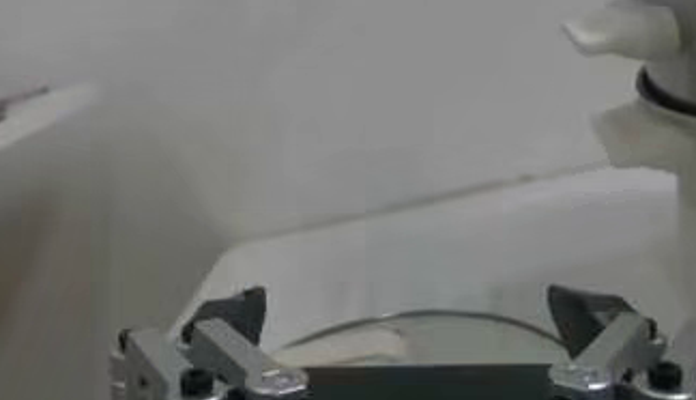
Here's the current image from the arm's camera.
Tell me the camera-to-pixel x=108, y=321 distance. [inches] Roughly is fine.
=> 33 in
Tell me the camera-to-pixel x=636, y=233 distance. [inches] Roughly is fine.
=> 22 in
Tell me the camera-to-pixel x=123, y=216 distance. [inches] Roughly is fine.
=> 31 in
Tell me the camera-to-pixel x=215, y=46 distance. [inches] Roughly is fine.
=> 28 in
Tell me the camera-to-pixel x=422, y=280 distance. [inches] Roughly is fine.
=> 23 in
